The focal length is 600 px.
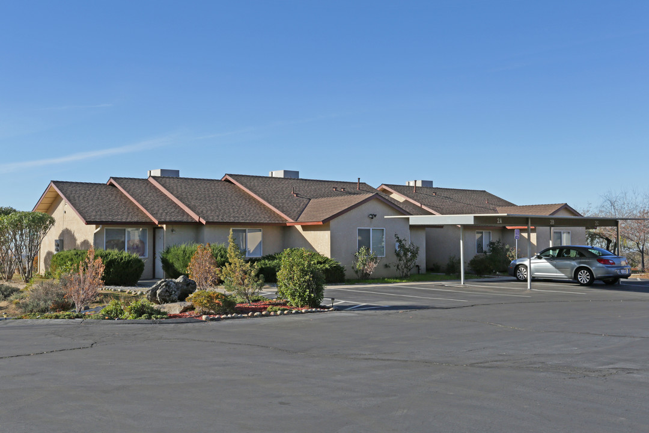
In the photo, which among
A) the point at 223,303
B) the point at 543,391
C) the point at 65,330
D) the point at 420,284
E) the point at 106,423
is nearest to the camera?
the point at 106,423

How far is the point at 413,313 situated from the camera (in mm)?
15117

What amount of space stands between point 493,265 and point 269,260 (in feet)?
40.5

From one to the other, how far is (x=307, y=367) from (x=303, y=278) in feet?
24.0

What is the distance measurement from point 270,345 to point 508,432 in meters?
5.57

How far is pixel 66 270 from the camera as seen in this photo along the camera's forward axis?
2205 cm

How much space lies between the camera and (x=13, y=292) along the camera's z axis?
19312 mm

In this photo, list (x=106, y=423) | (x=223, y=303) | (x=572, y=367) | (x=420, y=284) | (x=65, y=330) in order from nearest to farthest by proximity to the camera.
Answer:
1. (x=106, y=423)
2. (x=572, y=367)
3. (x=65, y=330)
4. (x=223, y=303)
5. (x=420, y=284)

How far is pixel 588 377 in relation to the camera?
7.95 metres

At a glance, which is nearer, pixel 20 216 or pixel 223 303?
pixel 223 303

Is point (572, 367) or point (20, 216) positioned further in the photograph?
point (20, 216)

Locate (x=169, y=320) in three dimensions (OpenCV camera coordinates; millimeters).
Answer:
(-3489, 2351, 13586)

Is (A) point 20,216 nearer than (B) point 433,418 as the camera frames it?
No

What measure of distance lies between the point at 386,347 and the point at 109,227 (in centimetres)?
1894

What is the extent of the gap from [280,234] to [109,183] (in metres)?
9.21

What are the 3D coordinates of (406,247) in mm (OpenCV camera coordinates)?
(3875, 1462, 28469)

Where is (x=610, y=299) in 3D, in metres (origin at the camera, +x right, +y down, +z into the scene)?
(8.96, 2.60, 18.86)

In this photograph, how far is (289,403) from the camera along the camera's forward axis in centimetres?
666

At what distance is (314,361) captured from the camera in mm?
9133

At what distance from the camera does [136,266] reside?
76.4 feet

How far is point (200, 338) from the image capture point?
37.4ft

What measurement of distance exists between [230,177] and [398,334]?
23.1 metres

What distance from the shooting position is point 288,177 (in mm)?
38500
